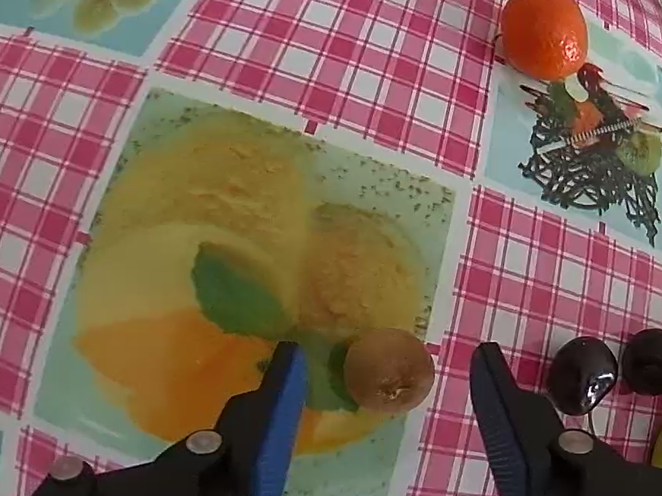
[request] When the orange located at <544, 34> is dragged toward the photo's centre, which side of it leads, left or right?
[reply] left
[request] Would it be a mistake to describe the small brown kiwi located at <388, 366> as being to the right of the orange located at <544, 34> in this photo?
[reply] yes
